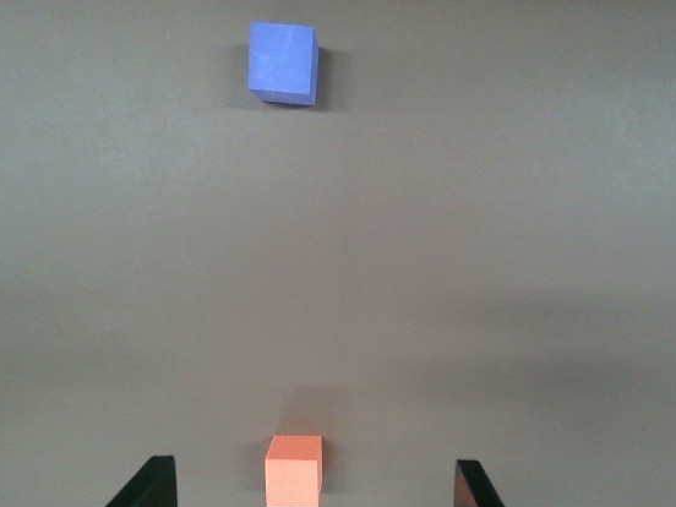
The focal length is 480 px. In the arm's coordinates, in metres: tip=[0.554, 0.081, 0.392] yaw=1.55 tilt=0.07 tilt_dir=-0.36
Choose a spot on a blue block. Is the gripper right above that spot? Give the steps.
Blue block: at (283, 49)
Spot straight below the gripper: (346, 284)
Gap right in the image: about -0.055 m
Gap up in the image: about 0.236 m
Image right, in the arm's axes = (cos(yaw), sin(yaw)) = (cos(1.55), sin(1.55)) = (0.021, 1.000)
Image up, in the arm's axes = (-sin(yaw), cos(yaw)) = (-1.000, 0.021)
Move = gap right * image right + gap up * image up = -0.055 * (0.021, 1.000) + 0.236 * (-1.000, 0.021) = (-0.237, -0.050) m
Target = tip + move = (0.554, 0.081) + (-0.237, -0.050) = (0.317, 0.031) m
Distance to move = sqrt((-0.237)^2 + (-0.050)^2) = 0.242 m
Lined up (within 0.02 m)? 0.242 >= 0.02, so no
